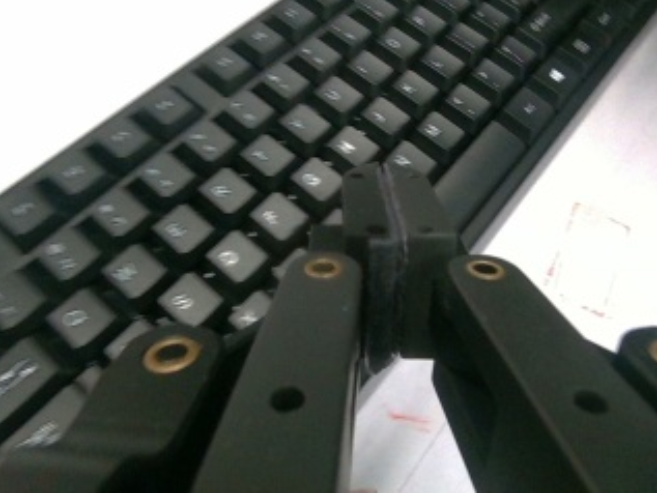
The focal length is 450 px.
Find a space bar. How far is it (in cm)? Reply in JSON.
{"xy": [465, 187], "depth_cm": 15.9}
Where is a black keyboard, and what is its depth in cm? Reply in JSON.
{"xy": [148, 233], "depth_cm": 14.3}
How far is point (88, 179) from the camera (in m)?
0.144
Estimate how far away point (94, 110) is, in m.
0.182
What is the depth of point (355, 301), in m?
0.072
